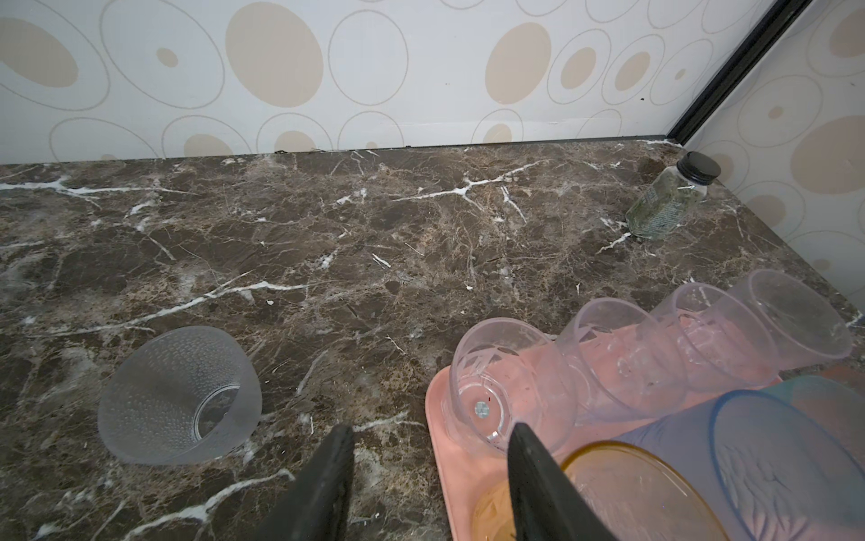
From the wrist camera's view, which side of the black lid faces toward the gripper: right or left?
left
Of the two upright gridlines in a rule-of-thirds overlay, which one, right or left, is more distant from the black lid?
left
